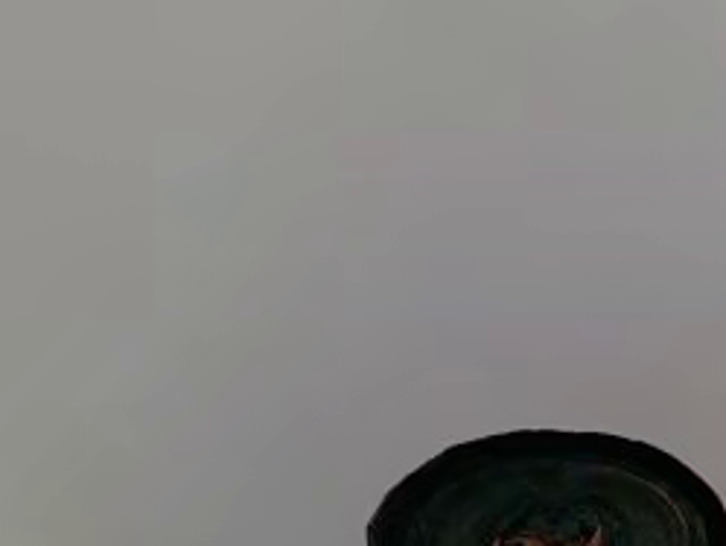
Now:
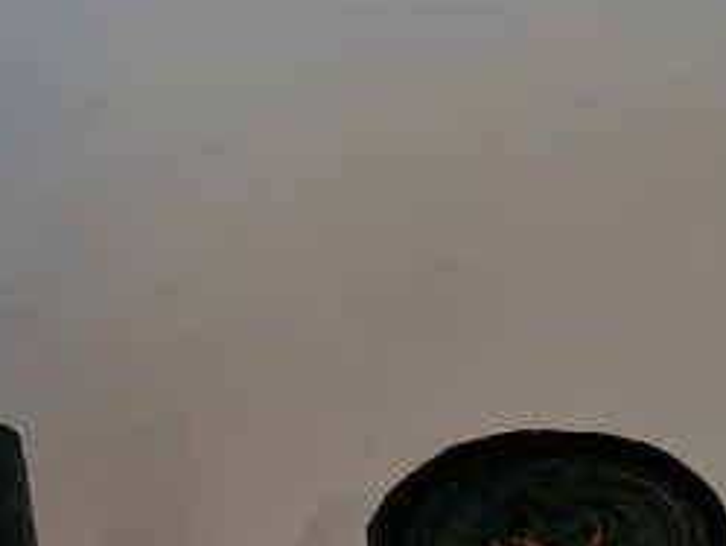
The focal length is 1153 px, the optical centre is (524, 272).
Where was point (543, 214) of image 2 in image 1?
out of view
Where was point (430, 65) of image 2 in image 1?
out of view
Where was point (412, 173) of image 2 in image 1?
out of view
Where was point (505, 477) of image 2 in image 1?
on the gripper
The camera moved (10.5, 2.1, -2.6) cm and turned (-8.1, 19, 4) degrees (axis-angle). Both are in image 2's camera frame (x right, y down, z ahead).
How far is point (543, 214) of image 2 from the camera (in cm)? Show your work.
Same point in image 1: out of view, so can't triangulate
Depth ≈ 43.9 cm
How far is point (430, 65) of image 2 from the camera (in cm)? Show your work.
Same point in image 1: out of view, so can't triangulate
Depth ≈ 42.3 cm
